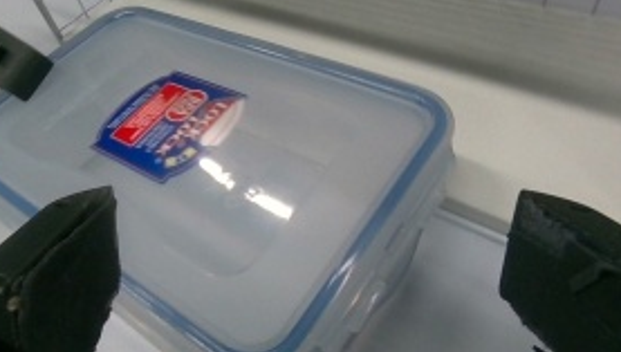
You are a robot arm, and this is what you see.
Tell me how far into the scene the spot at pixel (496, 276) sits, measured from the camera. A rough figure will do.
21 cm.
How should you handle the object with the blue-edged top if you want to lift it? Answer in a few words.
Grip its sides firmly, keeping it level.
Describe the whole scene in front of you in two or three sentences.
A clear plastic container with a translucent, blue-edged lid sits on a pale surface, with a red, white and blue label on its lid. Dark gripper fingers show at the left and right edges of the view. Behind the container is a plain, light-coloured background with some thin wire at the top.
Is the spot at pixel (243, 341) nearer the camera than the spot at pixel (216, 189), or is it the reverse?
The spot at pixel (243, 341).
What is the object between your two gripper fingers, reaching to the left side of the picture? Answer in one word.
Container
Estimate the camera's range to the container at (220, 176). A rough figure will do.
17 cm.
